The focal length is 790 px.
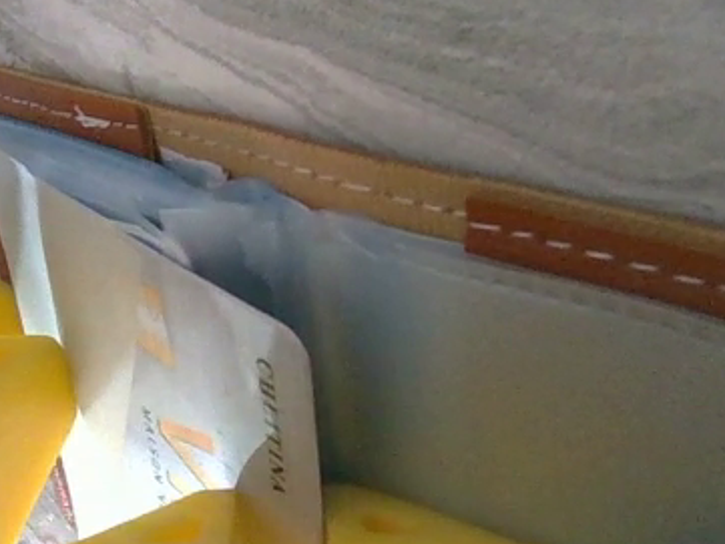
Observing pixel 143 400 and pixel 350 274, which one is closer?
pixel 350 274

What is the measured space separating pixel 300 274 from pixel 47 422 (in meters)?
0.06

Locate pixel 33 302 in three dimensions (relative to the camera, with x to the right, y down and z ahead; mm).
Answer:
(-51, 5, 117)

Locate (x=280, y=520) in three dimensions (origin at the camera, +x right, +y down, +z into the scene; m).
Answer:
(-0.009, 0.028, 0.089)

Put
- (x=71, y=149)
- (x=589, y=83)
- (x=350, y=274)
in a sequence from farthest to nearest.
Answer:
1. (x=71, y=149)
2. (x=350, y=274)
3. (x=589, y=83)

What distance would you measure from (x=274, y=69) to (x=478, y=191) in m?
0.03

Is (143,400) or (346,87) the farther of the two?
(143,400)

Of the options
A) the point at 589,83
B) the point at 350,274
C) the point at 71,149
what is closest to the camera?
the point at 589,83

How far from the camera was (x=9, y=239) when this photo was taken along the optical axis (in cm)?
11.5

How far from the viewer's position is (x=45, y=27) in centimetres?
10.1

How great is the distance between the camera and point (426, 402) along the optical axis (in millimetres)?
80

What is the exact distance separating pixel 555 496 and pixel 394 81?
0.133 feet

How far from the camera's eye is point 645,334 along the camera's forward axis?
6.3cm

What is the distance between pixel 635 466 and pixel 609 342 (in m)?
0.01

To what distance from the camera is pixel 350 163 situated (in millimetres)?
74

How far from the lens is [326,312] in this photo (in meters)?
0.08

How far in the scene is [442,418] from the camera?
3.13 inches

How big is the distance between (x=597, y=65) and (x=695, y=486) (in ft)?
0.11

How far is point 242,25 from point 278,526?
0.180ft

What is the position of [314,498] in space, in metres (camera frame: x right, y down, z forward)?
(-0.005, 0.024, 0.083)

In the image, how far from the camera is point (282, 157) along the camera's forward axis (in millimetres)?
79

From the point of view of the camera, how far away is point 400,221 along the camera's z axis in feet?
0.24
